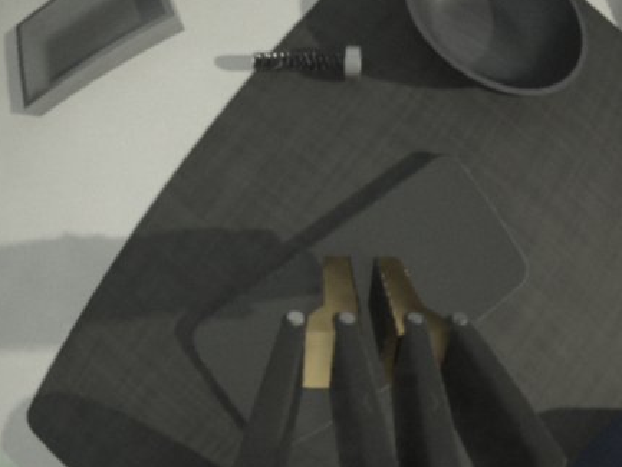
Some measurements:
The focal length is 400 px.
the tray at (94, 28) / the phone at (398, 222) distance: 22.2 cm
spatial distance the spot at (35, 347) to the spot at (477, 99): 29.5 cm
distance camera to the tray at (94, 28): 20.7 cm
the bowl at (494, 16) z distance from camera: 19.0 cm
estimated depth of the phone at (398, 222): 18.1 cm
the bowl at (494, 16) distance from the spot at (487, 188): 10.3 cm
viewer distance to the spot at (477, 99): 19.1 cm
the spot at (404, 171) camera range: 19.1 cm
